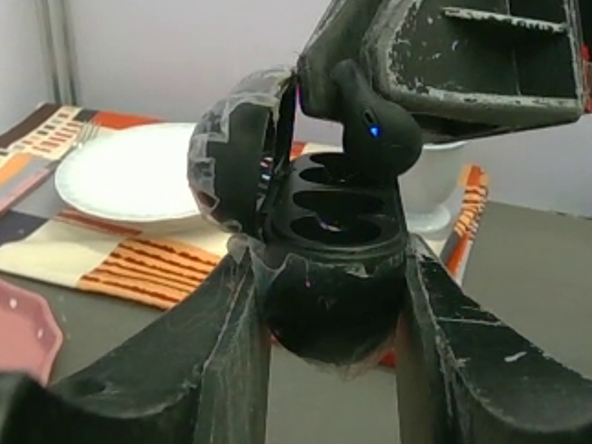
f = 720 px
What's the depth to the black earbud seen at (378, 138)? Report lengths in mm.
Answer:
132mm.
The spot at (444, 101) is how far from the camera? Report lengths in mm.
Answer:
157mm.
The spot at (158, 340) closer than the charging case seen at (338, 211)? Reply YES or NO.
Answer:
YES.
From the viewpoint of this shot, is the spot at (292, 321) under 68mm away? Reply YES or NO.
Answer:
NO.
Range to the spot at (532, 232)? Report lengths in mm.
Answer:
688mm.
